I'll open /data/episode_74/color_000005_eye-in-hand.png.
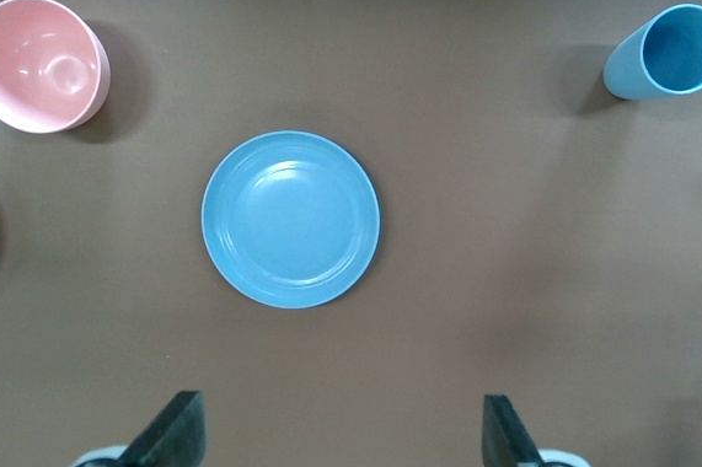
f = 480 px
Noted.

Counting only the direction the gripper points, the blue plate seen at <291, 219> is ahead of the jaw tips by 39 cm.
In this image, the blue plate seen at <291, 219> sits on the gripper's left.
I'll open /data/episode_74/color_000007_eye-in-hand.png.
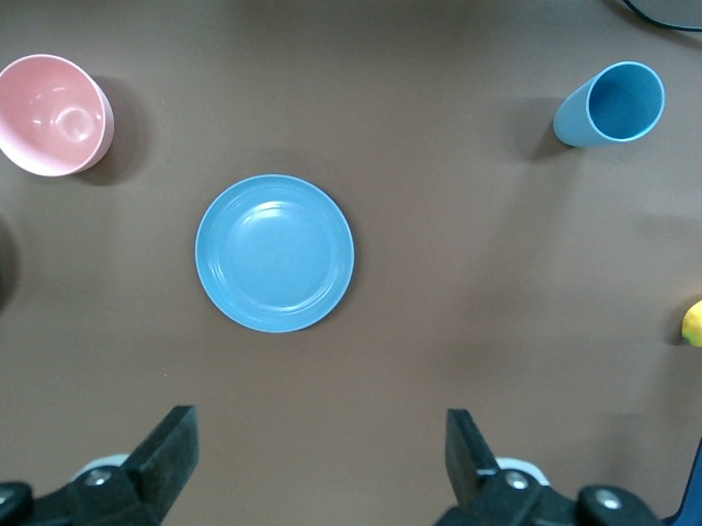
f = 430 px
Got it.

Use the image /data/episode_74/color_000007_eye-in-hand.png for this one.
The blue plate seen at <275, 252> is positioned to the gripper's left.
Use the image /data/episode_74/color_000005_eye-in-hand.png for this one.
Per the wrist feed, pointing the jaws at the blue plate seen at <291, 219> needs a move up.
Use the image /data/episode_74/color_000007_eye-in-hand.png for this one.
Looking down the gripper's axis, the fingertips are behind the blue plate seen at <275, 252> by 39 cm.
